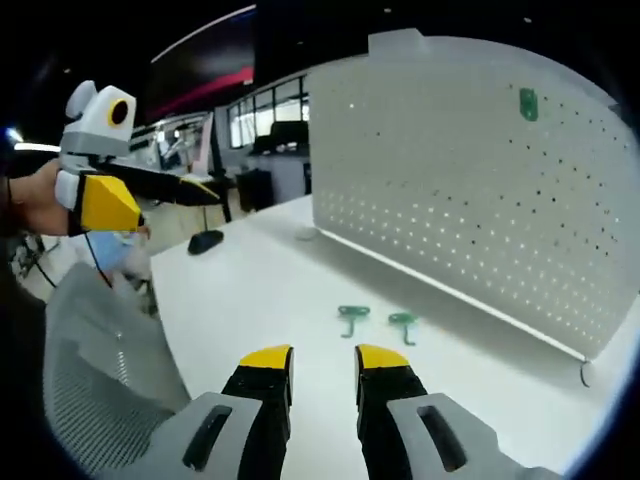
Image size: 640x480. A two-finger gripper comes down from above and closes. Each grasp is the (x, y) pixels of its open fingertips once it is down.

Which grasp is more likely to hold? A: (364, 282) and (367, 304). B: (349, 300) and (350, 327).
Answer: B

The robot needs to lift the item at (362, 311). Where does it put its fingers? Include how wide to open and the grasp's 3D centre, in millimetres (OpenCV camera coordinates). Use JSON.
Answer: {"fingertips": [[349, 327], [366, 300]], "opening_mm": 58, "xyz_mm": [49, 92, 284]}

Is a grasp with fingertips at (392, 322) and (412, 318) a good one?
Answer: No

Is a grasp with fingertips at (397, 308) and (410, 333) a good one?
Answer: Yes

